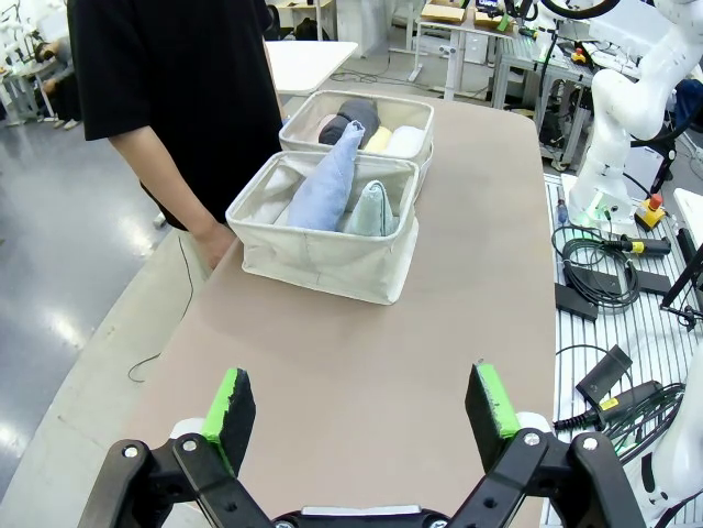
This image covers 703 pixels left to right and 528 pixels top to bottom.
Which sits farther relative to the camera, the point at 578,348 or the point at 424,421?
the point at 578,348

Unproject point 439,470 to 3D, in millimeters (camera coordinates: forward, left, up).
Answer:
(455, -114, -256)

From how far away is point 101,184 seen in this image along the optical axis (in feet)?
8.17

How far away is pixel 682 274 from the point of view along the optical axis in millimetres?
612

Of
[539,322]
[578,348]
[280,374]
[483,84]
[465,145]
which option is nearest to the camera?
[280,374]

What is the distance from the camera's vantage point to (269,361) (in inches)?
22.31

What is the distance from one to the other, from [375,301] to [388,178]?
22.6 centimetres

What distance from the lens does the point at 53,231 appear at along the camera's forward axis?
217.5 centimetres

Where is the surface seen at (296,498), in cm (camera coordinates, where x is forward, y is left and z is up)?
(43.5, 6.7, -28.5)

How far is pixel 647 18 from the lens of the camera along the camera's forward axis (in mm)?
1492

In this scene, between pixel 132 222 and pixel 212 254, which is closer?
pixel 212 254

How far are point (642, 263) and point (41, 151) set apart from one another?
14.885ft

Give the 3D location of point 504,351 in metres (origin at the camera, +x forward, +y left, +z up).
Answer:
(0.566, -0.235, -0.125)

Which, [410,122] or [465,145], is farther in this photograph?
[465,145]

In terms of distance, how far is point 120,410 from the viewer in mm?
1380

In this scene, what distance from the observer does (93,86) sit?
498 mm

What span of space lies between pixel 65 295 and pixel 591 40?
3.64m

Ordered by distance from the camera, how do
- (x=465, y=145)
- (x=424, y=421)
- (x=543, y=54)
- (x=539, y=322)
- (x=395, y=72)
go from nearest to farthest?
(x=424, y=421), (x=539, y=322), (x=465, y=145), (x=543, y=54), (x=395, y=72)

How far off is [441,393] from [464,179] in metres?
0.50

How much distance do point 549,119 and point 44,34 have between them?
16.212ft

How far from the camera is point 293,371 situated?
21.88 inches

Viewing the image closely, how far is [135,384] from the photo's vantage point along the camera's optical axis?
4.807ft

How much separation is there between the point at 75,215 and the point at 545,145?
3.23 m
